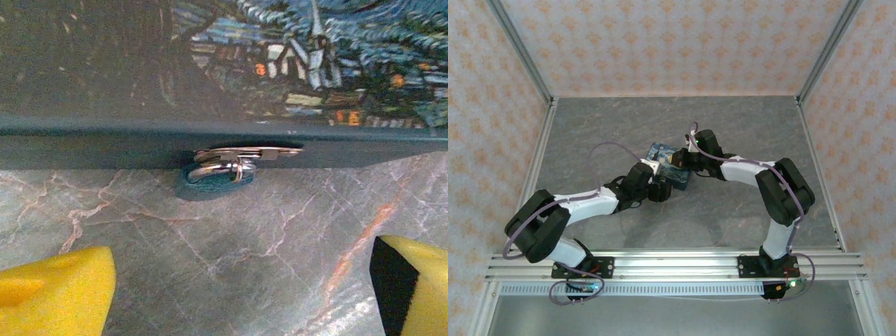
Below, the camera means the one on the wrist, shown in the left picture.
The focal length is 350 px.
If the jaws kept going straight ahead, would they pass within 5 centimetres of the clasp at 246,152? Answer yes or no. Yes
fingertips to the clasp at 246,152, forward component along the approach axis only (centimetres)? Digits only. 0.8
